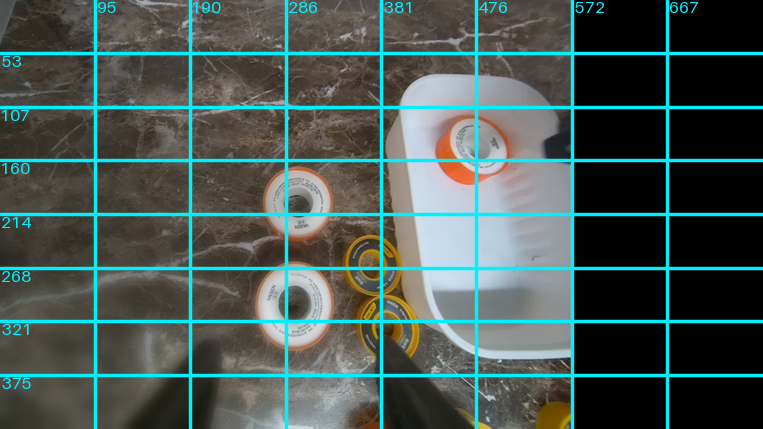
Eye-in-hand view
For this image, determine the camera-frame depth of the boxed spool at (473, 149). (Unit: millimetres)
Around 264 millimeters

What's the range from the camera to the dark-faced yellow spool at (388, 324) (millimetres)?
Around 236 millimeters

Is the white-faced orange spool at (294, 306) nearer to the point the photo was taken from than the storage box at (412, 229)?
No

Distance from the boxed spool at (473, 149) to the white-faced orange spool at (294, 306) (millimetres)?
Around 258 millimeters

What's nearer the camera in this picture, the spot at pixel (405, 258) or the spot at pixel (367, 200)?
The spot at pixel (405, 258)

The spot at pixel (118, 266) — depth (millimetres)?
Around 249 millimeters

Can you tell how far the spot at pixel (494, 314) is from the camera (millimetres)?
Around 238 millimeters

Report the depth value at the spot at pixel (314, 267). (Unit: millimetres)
Around 251 millimeters

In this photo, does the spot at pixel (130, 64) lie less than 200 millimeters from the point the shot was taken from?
No

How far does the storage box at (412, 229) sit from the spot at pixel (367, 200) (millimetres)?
Around 75 millimeters

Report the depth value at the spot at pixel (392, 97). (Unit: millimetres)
Around 309 millimeters

